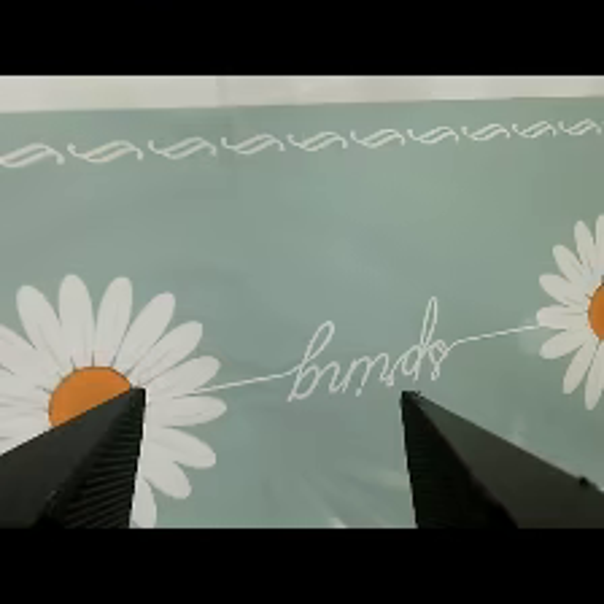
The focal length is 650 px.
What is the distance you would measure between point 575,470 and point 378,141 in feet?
0.775

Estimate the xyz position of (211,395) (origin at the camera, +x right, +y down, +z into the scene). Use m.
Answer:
(-0.033, 0.039, 0.309)

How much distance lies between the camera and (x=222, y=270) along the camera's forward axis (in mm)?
310

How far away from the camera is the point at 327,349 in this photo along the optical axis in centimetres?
33.2

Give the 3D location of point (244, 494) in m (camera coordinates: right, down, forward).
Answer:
(-0.018, 0.089, 0.317)

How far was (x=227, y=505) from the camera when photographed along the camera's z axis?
314mm

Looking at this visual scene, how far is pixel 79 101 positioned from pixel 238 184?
0.262 ft

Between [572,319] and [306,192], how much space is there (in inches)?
7.49

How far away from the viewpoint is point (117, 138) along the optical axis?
291 millimetres

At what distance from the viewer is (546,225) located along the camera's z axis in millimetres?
384

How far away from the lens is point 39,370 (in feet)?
0.917

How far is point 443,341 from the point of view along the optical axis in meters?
0.359

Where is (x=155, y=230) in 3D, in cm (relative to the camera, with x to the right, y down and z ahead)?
(-5.8, -3.8, 29.7)

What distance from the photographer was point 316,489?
33.1cm

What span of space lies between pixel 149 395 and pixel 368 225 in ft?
0.463

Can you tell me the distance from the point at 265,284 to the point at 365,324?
5.9 cm

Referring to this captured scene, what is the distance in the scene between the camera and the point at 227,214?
1.019 feet

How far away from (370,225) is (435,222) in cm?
4.1
